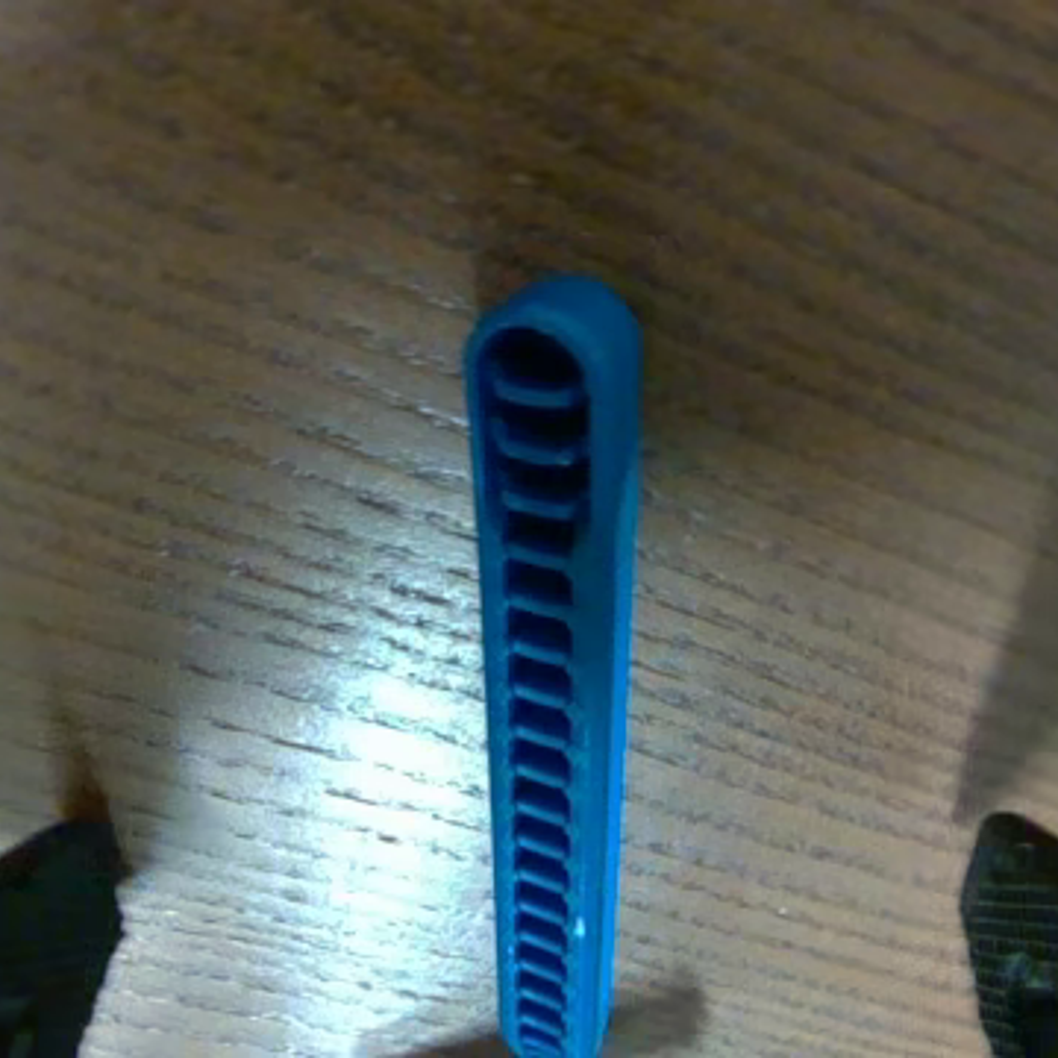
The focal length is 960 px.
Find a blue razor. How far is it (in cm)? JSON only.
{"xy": [551, 357], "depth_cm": 6.8}
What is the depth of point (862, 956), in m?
0.114
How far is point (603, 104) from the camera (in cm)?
6.5
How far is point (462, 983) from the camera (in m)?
0.111
